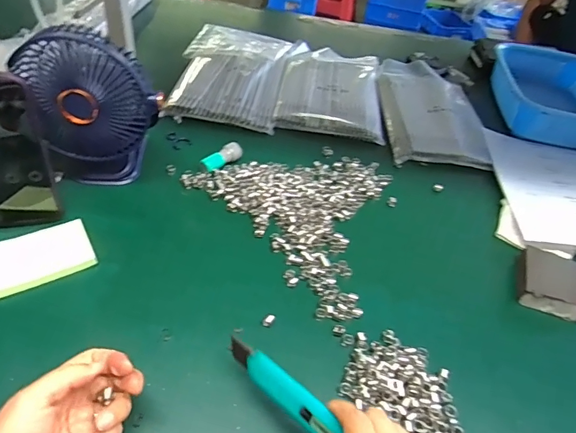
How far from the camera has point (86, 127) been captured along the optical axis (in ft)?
1.566

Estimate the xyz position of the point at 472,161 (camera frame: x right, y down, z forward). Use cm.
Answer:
(30.0, -9.0, 69.0)

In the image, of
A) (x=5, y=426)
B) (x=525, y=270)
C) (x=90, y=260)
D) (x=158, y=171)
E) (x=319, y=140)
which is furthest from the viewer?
(x=319, y=140)

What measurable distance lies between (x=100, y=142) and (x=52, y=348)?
23.1 cm

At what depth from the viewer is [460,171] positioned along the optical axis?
0.688m

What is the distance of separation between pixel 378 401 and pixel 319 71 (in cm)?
65.5

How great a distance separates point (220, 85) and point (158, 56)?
1.476 feet

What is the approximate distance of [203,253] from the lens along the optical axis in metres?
0.493

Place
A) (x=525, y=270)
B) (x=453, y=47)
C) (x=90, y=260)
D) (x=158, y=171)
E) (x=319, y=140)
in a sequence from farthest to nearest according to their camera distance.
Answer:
(x=453, y=47)
(x=319, y=140)
(x=158, y=171)
(x=525, y=270)
(x=90, y=260)

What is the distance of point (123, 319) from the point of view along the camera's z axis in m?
0.424

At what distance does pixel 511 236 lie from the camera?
0.560m

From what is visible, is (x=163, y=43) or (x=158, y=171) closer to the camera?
(x=158, y=171)

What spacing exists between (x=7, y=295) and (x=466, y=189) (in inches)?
23.84

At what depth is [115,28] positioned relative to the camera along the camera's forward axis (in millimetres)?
691

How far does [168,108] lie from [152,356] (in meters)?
0.432

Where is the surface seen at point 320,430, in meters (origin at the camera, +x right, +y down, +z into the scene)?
(0.024, 0.156, 0.310)

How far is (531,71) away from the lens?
0.968 m

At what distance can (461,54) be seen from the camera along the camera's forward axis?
1054 mm

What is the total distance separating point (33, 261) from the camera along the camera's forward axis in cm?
44.3

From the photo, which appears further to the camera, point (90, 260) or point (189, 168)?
point (189, 168)

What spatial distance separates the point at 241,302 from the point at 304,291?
71 mm

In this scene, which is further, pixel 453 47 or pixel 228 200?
pixel 453 47

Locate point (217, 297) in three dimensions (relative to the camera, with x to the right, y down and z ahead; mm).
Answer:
(-76, 86, 452)
